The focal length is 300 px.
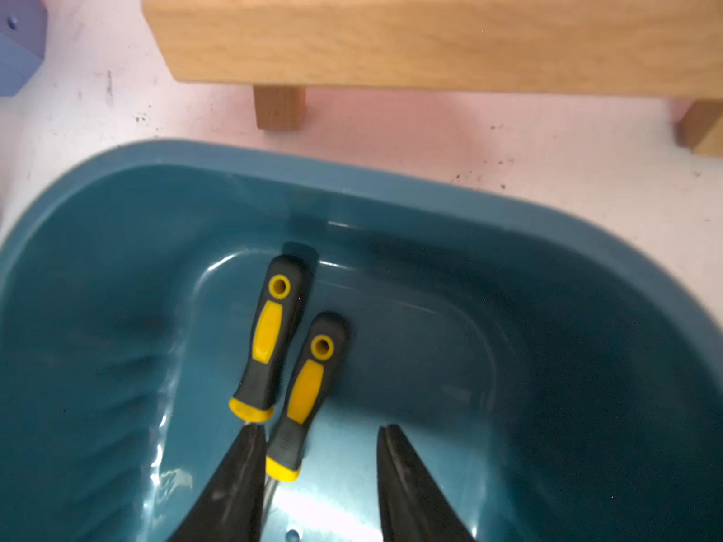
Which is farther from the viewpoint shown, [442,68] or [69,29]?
[69,29]

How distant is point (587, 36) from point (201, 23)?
89 millimetres

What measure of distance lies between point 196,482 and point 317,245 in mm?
109

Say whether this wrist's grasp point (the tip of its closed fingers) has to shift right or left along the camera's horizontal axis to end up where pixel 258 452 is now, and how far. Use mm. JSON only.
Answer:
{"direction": "left", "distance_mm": 18}

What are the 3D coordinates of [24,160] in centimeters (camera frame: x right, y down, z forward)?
(-16.8, -5.2, 13.4)

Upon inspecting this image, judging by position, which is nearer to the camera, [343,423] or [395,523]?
[395,523]

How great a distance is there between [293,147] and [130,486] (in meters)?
0.158

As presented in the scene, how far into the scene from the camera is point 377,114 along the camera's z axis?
0.415ft

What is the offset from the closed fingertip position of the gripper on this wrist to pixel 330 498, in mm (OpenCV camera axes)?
(-3, 34, 26)

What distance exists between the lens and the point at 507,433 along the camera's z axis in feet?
0.388

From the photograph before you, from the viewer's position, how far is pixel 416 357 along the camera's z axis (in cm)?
12.1

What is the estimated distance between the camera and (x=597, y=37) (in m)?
0.070

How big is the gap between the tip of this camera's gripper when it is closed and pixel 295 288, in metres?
0.050

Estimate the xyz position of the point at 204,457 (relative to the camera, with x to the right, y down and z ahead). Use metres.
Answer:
(-0.068, 0.075, 0.124)

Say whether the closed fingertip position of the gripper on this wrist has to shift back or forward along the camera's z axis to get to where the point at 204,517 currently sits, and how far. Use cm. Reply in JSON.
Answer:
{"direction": "back", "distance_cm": 3.6}

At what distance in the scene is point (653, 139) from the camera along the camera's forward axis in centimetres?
12.1

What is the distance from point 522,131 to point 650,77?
0.163ft

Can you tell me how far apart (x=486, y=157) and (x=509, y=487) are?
0.115 metres

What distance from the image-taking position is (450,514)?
6.6 centimetres

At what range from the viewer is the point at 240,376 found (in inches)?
4.88

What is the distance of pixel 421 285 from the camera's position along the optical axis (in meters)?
0.121

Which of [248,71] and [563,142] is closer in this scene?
[248,71]

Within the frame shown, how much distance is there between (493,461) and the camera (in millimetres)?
119

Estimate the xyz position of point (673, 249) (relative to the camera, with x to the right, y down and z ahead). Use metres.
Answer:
(0.109, -0.007, 0.120)
